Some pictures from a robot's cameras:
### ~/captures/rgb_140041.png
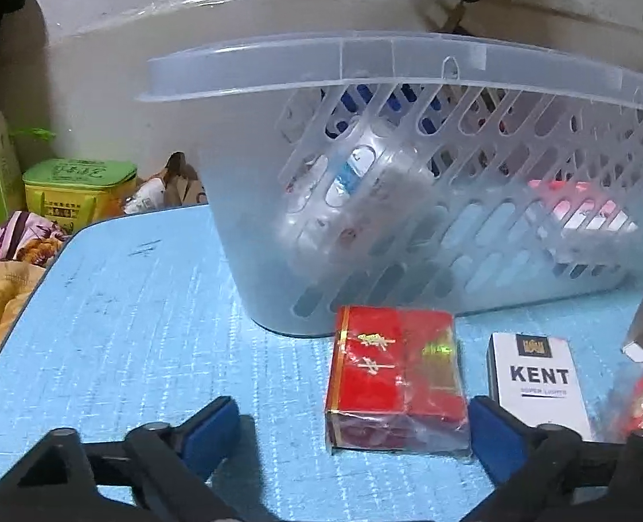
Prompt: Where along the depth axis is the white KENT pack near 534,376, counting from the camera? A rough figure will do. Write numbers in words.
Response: Fifteen centimetres.

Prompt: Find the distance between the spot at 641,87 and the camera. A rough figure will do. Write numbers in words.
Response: Thirteen centimetres.

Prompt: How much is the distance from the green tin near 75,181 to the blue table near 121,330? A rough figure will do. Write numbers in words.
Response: Eighty centimetres.

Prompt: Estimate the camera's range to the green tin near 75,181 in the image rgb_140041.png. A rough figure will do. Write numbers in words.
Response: Eighty-four centimetres.

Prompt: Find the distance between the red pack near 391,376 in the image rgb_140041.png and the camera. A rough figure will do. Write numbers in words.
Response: Fourteen centimetres.

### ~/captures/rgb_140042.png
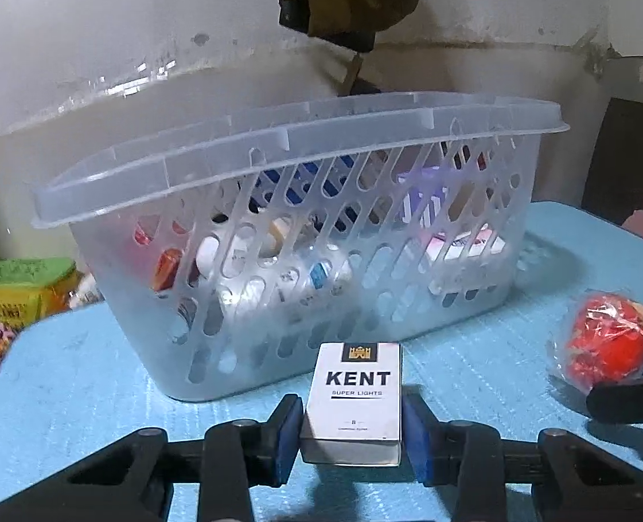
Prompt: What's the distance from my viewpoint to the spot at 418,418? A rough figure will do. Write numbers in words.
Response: Twelve centimetres.

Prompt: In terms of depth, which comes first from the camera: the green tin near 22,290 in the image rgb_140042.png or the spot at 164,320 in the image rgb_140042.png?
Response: The spot at 164,320 in the image rgb_140042.png.

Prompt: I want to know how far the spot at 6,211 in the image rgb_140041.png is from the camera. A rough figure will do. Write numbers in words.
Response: Seventy-seven centimetres.

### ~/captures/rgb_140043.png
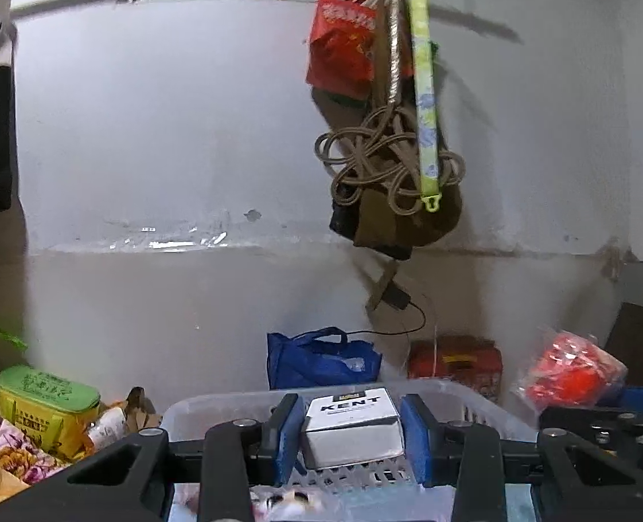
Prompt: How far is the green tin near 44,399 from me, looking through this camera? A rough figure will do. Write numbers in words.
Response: Eighty-two centimetres.

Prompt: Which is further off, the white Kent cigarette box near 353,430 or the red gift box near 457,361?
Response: The red gift box.

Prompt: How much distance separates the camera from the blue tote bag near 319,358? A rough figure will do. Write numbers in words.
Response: Ninety-four centimetres.

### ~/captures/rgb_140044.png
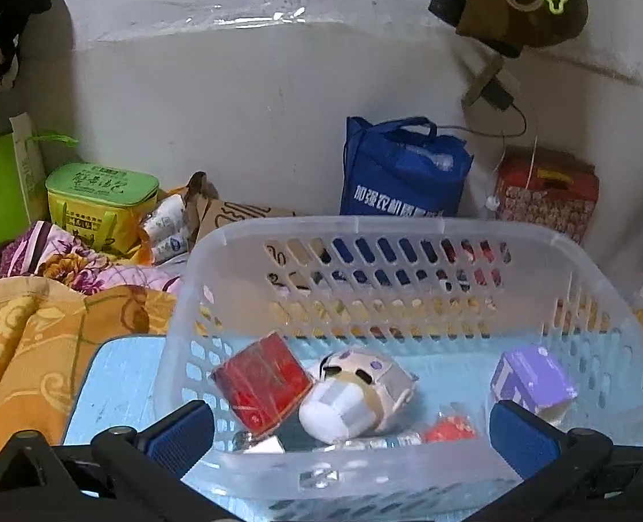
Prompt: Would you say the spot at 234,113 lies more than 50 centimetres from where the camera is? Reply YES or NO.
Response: YES.

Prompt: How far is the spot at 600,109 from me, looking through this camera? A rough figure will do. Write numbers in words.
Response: Eighty-two centimetres.

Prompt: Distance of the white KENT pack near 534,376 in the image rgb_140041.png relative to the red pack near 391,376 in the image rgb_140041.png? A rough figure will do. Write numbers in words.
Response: Six centimetres.

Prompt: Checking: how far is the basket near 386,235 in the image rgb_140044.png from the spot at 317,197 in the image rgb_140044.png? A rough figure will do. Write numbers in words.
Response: Seventy-three centimetres.

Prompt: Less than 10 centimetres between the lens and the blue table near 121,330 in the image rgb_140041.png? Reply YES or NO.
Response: NO.

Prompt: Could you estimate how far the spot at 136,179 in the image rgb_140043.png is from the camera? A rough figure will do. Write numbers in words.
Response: Ninety-seven centimetres.

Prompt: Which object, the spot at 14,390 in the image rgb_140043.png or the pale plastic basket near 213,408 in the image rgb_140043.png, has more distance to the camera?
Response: The spot at 14,390 in the image rgb_140043.png.

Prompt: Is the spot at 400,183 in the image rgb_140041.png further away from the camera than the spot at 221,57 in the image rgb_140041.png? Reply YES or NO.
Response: YES.

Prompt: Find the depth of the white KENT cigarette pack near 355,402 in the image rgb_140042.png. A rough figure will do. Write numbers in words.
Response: Fifteen centimetres.

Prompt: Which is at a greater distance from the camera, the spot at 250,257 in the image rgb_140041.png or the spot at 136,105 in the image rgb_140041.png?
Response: The spot at 136,105 in the image rgb_140041.png.

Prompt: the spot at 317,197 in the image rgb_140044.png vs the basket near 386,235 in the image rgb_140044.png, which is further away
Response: The spot at 317,197 in the image rgb_140044.png.

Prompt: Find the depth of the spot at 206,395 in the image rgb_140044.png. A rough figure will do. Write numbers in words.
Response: Twenty-three centimetres.

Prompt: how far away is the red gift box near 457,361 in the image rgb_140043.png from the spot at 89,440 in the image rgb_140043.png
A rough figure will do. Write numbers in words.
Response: Ninety-seven centimetres.

